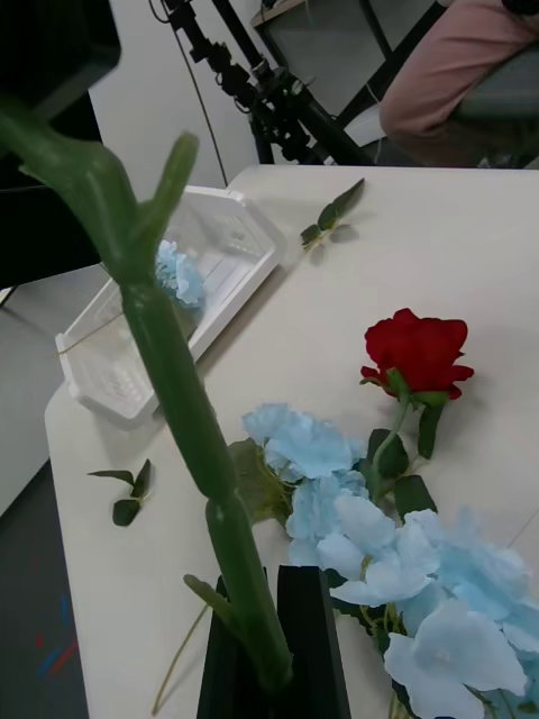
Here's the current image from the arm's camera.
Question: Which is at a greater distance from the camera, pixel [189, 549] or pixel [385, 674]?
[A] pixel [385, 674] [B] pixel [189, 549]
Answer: B

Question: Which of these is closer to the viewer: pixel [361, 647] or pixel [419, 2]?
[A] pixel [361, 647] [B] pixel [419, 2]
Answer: A

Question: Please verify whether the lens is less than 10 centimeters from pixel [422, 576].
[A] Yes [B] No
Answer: B

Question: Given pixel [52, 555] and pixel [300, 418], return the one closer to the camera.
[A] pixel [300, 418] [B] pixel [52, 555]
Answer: A

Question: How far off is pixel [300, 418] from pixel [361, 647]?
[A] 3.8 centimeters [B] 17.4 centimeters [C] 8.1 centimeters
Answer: B

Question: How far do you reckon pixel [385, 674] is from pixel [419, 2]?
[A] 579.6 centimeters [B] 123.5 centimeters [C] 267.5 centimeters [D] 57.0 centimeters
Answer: C

